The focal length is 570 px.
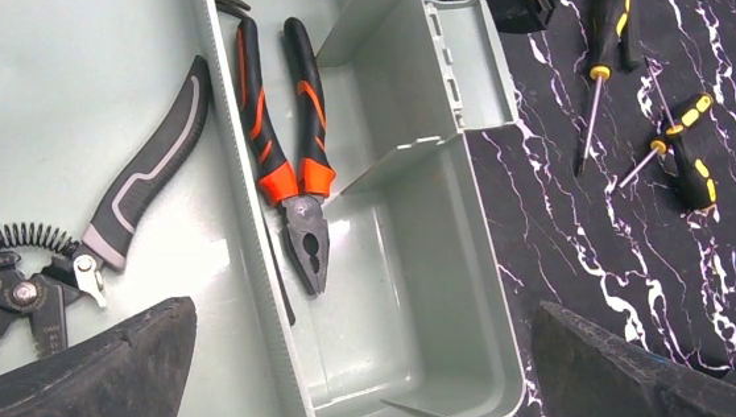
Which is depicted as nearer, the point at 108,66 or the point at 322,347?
the point at 108,66

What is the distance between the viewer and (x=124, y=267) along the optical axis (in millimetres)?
234

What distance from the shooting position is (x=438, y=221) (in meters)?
0.362

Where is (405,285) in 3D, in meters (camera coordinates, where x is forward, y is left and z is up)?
(0.410, -0.027, -0.056)

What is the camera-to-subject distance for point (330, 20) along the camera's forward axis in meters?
0.447

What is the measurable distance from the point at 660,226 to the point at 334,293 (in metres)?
0.323

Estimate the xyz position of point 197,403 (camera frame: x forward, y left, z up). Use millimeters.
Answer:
(233, 71, -81)

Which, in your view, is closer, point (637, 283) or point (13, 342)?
point (13, 342)

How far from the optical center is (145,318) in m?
0.122

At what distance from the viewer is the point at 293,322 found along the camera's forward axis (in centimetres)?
37.0

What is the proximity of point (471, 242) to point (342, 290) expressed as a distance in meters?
0.108

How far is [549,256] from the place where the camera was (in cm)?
47.3

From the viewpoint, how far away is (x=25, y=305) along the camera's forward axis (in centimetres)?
21.7

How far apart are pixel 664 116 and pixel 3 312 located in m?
0.566

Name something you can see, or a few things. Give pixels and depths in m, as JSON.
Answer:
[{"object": "box", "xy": [366, 308], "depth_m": 0.402}, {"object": "pliers", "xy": [314, 176], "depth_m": 0.392}]

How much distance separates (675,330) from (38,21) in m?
0.524

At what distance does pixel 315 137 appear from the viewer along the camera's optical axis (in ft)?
1.316

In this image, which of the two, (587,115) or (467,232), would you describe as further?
(587,115)
